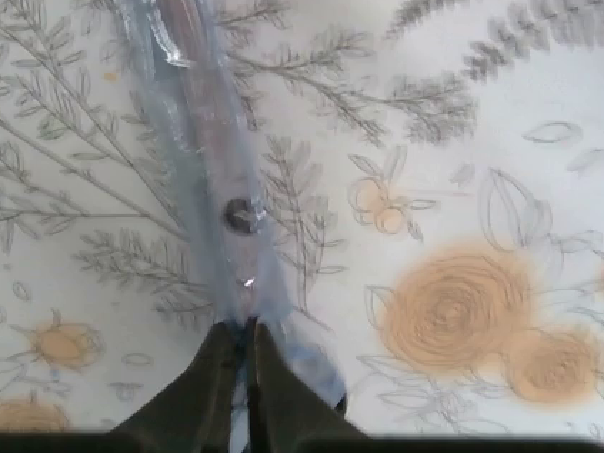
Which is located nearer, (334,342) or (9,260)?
(9,260)

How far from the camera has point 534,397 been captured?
18.8 cm

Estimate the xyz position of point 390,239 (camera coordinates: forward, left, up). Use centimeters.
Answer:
(16.0, -2.4, -0.4)

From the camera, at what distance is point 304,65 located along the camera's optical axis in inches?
5.47

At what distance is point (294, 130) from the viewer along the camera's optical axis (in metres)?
0.145

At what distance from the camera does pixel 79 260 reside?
152 millimetres

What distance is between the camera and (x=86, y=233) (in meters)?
0.149

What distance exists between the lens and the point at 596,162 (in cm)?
15.7

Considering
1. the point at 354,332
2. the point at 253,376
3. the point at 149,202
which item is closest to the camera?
the point at 253,376

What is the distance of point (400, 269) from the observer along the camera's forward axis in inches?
6.45

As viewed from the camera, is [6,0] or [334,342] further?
[334,342]

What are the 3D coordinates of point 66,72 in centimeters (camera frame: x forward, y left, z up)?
(13.3, 5.7, 3.7)

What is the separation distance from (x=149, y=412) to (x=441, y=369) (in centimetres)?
11.9

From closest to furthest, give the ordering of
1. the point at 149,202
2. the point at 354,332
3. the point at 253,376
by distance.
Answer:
the point at 253,376
the point at 149,202
the point at 354,332

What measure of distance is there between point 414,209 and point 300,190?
0.032m

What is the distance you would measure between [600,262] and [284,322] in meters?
0.093

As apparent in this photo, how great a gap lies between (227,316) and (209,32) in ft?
0.256

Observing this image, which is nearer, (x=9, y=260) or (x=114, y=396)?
(x=9, y=260)

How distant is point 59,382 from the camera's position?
0.167m

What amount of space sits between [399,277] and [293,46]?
71 millimetres

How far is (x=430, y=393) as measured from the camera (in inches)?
7.20

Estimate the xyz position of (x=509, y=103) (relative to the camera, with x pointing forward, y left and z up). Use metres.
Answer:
(0.149, -0.052, 0.031)
